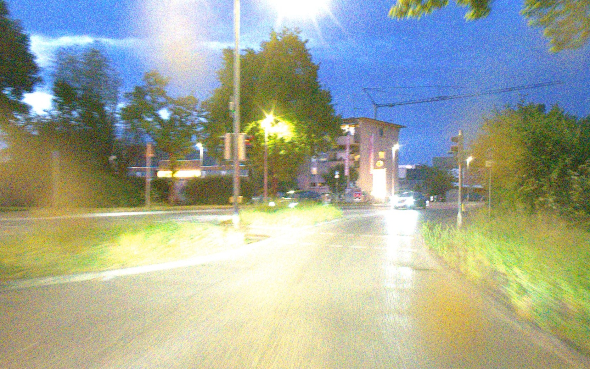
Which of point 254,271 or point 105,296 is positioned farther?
point 254,271

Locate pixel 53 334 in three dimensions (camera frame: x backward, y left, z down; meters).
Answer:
(-5.65, 2.38, 1.41)

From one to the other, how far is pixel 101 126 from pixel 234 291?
3191 cm

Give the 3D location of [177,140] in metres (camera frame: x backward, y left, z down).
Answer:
(-33.65, 6.92, -2.44)

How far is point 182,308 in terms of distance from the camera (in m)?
7.07

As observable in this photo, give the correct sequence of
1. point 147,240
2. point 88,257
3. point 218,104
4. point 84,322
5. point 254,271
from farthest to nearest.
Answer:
1. point 218,104
2. point 147,240
3. point 254,271
4. point 88,257
5. point 84,322

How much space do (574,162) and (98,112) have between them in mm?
29927

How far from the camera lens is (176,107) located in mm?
36035

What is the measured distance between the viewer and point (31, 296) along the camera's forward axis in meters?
7.45

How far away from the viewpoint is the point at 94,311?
6619 millimetres

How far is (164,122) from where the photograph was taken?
1351 inches

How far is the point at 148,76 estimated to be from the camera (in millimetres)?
32237

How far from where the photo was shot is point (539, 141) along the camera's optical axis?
17.4 m

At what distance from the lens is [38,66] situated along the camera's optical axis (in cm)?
3621

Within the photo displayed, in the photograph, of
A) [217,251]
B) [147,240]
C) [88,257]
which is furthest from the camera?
[217,251]

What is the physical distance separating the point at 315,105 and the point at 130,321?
1380 inches

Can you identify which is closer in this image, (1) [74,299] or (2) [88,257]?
(1) [74,299]

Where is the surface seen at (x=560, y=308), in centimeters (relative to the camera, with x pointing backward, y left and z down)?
(-667, -312, 139)

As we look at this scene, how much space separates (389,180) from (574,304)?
2854 inches

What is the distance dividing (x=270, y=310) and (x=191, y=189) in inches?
1495

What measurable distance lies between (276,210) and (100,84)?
22.4m

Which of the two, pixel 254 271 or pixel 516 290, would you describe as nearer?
pixel 516 290

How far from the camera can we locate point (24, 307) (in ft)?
22.3
